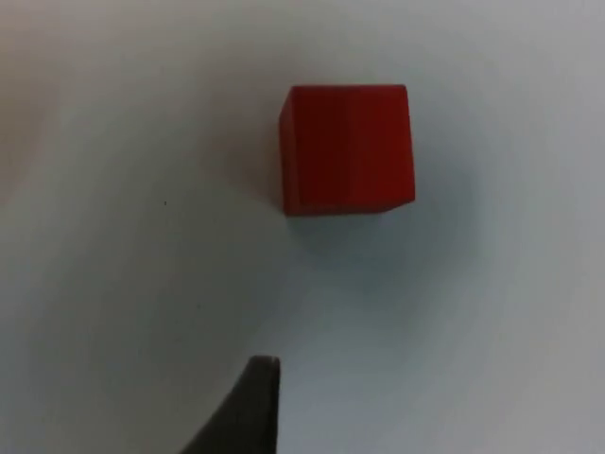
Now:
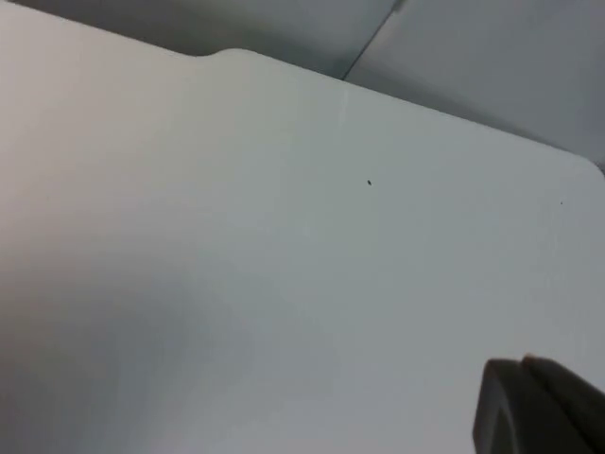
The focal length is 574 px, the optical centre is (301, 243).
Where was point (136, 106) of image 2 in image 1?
out of view
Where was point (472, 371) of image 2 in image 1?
out of view
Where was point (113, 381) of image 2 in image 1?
[297, 248]
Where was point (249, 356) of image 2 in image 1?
[514, 262]
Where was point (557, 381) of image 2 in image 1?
on the gripper
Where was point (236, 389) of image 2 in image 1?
[483, 311]
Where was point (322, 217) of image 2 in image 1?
out of view
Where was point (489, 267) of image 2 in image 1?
out of view
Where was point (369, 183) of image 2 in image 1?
out of view
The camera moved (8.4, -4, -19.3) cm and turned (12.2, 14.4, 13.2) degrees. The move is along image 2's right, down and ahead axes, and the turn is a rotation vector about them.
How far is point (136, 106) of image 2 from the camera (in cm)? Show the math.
In image 1: out of view, so can't triangulate
Depth by eye: about 53.9 cm
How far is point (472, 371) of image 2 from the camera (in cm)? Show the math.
In image 1: out of view, so can't triangulate
Depth by eye: about 56.8 cm
